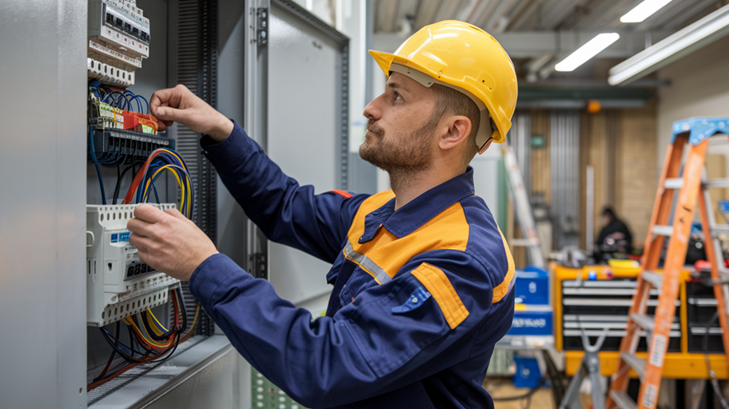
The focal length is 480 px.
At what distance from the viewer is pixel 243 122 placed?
1.41 metres

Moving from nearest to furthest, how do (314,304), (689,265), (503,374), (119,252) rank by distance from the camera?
(119,252)
(314,304)
(689,265)
(503,374)

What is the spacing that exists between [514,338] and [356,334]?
2544 mm

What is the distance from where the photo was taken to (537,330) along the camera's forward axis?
309 centimetres

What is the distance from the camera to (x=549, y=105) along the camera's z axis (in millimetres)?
6657

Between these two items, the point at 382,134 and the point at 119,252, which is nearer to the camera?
the point at 119,252

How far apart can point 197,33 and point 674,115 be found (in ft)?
22.4

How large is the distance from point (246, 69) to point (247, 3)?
19 cm

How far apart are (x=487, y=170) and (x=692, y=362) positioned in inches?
74.3

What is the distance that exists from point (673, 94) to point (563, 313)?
4.68 meters

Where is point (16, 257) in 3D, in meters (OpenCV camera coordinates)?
(-0.58, 0.09, 0.79)

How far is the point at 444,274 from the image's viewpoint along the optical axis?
832 mm

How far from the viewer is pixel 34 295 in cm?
79

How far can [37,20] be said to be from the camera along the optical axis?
0.78 metres

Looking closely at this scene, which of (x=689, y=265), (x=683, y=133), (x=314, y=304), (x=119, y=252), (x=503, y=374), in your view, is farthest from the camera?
(x=503, y=374)

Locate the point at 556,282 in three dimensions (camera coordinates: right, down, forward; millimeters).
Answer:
(1372, 559, 3435)

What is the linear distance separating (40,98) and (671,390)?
13.5 ft

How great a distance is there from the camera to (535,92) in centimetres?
668

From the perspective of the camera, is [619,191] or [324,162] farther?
[619,191]

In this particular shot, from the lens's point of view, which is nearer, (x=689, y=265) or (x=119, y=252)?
(x=119, y=252)

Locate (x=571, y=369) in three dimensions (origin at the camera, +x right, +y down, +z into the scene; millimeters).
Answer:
(1442, 1149, 3366)

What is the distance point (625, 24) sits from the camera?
15.1ft

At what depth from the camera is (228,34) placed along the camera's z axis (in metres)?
1.42
